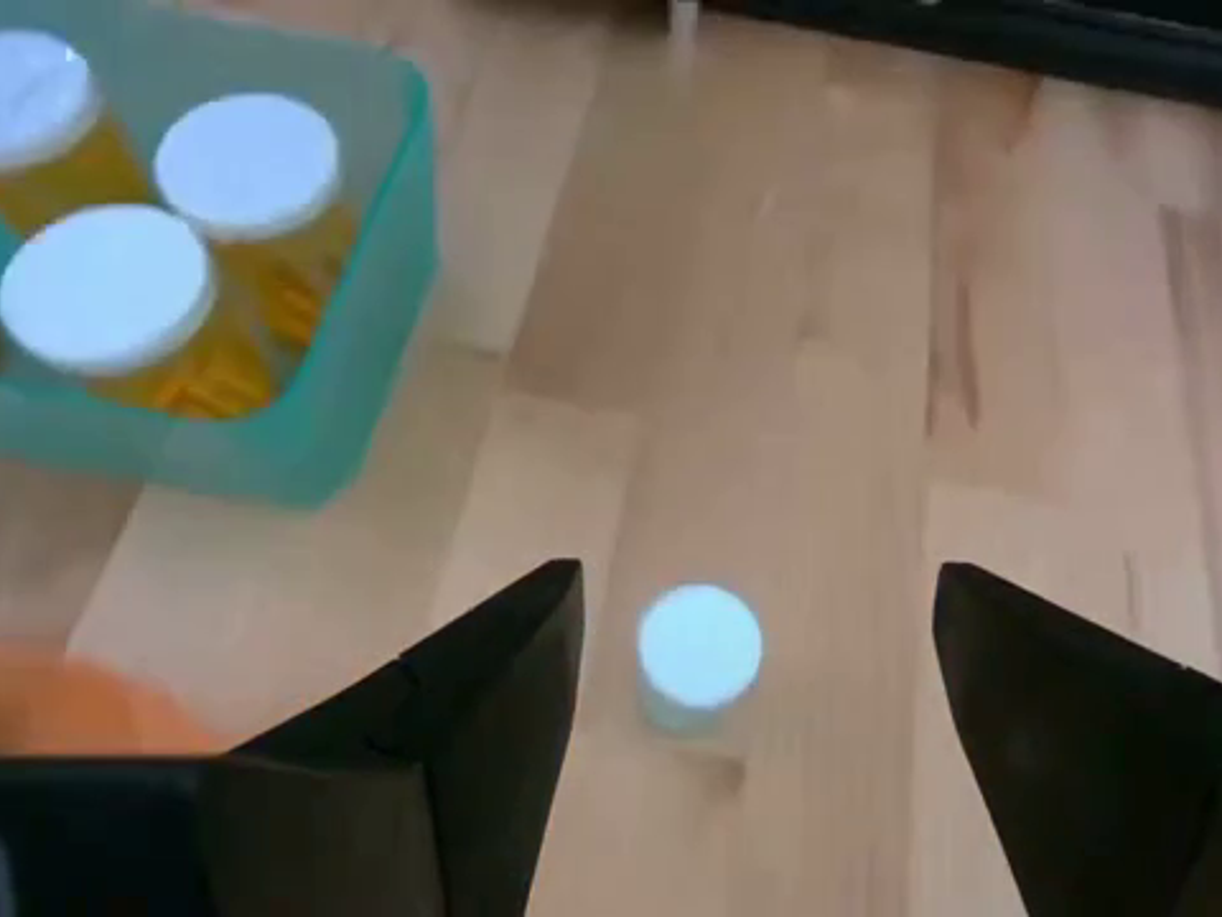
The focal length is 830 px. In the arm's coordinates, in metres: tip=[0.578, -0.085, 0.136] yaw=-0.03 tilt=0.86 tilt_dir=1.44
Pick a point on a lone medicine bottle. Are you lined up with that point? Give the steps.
Lone medicine bottle: pixel (693, 648)
Going straight down, the gripper lands at: (666, 770)
Offset right in the image: about 0.000 m
Offset up in the image: about 0.015 m
Image right, in the arm's axes = (cos(yaw), sin(yaw)) = (cos(-0.03), sin(-0.03)) = (1.000, -0.030)
Image up, in the arm's axes = (-sin(yaw), cos(yaw)) = (0.030, 1.000)
Move = offset right * image right + offset up * image up = 0.000 * (1.000, -0.030) + 0.015 * (0.030, 1.000) = (0.000, 0.015) m
New position = tip + move = (0.578, -0.085) + (0.000, 0.015) = (0.578, -0.070) m
Distance to move = sqrt(0.000^2 + 0.015^2) = 0.015 m
Lined up (within 0.02 m)? 0.015 < 0.02, so yes
